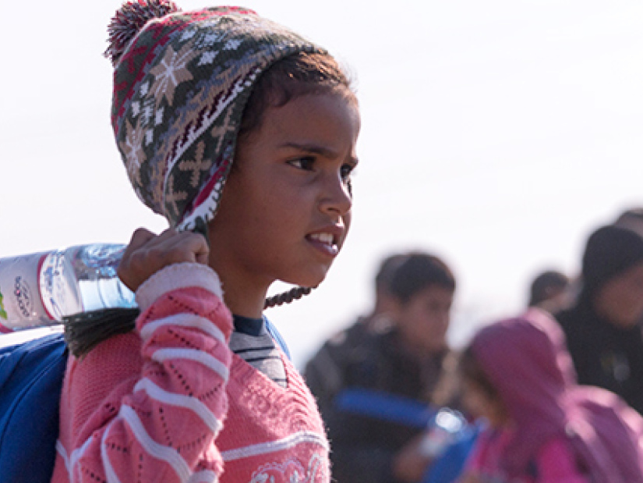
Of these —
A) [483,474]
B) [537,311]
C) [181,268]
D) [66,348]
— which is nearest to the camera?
[181,268]

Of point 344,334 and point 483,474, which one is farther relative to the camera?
point 344,334

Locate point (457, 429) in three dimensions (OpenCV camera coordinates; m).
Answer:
(0.61, 0.84, 10.81)

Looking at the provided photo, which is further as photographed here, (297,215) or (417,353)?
(417,353)

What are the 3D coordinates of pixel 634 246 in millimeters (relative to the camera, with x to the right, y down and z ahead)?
(1389, 21, 10669)

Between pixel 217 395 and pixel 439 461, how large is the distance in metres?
6.77

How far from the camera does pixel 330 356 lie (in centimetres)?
1081

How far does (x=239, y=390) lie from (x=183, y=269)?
1.16 feet

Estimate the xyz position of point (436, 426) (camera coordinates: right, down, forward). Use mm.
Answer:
(516, 832, 10848)

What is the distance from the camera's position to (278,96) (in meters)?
4.04

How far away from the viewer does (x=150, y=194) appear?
4.25m

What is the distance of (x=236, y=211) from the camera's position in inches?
159

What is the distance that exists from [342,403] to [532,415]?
193cm

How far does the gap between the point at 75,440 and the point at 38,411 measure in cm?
32

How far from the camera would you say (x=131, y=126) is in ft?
13.7

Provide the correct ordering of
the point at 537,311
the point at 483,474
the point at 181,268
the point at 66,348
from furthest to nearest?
the point at 537,311 > the point at 483,474 > the point at 66,348 > the point at 181,268

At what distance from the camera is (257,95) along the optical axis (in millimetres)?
4048

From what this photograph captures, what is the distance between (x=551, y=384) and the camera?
9.09 metres

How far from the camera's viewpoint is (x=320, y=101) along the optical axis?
4.07m

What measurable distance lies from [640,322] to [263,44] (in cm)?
718

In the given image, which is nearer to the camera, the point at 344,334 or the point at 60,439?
the point at 60,439

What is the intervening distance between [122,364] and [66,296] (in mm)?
653

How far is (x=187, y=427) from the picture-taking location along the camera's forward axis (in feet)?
11.2
